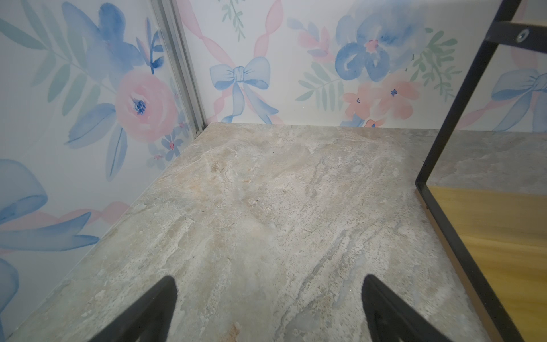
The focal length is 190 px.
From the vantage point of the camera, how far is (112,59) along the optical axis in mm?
299

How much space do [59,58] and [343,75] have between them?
445 mm

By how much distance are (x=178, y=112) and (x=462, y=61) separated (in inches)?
22.77

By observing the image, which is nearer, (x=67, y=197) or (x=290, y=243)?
(x=290, y=243)

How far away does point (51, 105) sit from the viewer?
23.1 centimetres

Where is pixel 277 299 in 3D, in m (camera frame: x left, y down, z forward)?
(-0.007, 0.108, 0.178)

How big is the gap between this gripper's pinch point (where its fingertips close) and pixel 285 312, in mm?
100

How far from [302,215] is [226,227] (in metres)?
0.10

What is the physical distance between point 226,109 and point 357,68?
1.012ft

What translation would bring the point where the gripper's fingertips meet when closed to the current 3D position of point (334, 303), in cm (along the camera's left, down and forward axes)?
(-6.0, 5.7, 7.9)

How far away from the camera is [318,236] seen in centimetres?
22.5

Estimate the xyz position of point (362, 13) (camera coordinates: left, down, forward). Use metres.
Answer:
(-0.165, -0.265, 0.338)

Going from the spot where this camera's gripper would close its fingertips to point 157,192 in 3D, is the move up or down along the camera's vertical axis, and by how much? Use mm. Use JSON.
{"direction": "up", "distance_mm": 25}

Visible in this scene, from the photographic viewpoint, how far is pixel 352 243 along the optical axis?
0.705ft

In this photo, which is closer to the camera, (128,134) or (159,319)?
(159,319)

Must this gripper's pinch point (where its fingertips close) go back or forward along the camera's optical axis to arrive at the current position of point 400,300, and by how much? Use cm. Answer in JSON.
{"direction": "back", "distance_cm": 1.9}

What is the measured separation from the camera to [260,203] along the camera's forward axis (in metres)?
0.27

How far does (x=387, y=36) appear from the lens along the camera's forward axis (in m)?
0.35

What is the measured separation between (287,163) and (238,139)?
13.3cm

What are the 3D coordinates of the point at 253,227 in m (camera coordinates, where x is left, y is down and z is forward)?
(0.019, 0.062, 0.240)

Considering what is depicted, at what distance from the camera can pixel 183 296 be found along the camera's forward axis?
185mm

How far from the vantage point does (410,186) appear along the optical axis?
0.28 meters

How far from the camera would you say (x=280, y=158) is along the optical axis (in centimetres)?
34.8

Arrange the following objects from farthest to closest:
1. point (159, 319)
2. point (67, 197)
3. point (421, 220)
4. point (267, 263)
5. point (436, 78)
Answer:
point (436, 78), point (67, 197), point (421, 220), point (267, 263), point (159, 319)

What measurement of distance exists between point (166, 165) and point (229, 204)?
24.0 cm

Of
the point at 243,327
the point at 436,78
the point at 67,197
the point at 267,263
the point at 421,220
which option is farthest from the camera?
the point at 436,78
